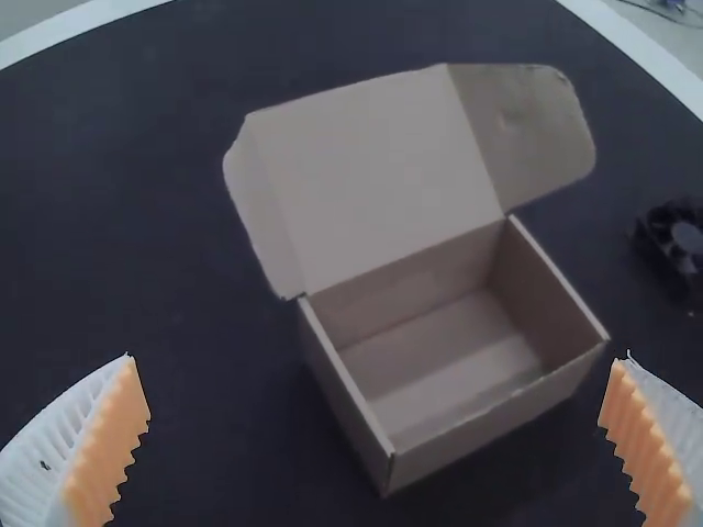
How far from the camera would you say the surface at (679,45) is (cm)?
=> About 84.1cm.
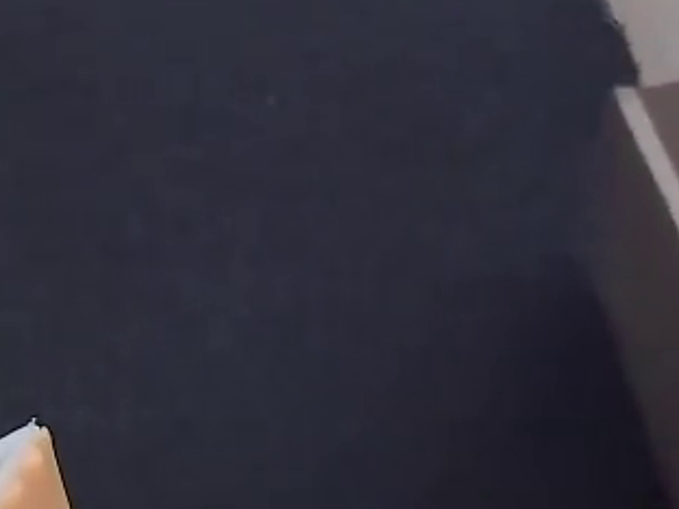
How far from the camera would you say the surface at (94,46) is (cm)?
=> About 44.2cm.
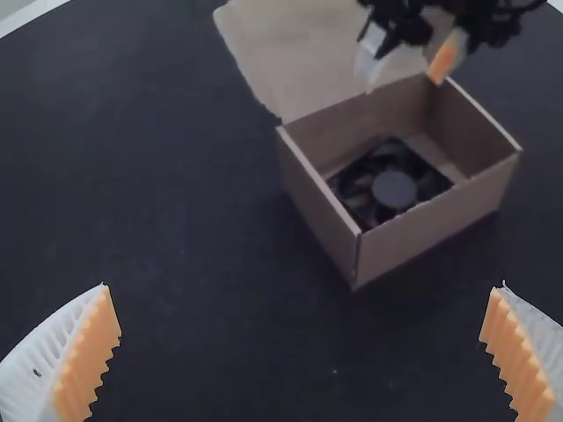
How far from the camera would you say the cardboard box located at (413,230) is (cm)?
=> About 38.0cm.
